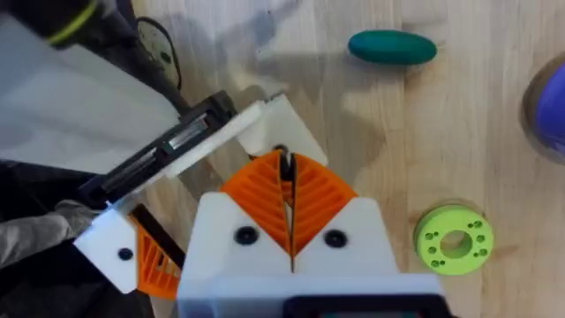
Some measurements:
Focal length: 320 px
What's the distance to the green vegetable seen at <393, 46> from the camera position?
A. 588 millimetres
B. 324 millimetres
B
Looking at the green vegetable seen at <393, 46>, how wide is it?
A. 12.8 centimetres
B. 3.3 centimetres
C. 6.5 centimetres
B
